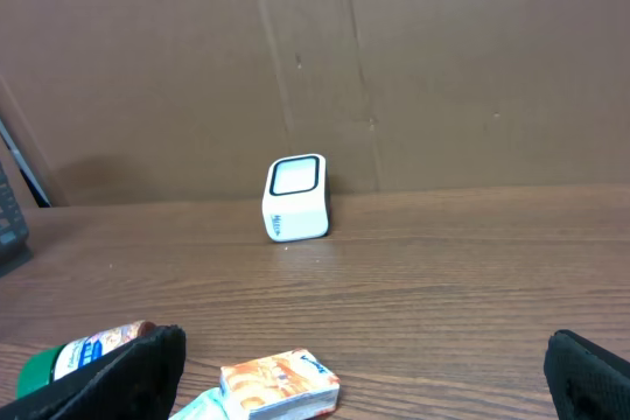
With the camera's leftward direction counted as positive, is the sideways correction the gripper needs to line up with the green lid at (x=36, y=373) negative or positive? Positive.
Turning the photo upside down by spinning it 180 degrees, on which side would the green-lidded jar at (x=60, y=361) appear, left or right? Right.
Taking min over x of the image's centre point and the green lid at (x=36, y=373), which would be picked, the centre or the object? The object.
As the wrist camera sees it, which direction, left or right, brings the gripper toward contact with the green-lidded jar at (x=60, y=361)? Left.
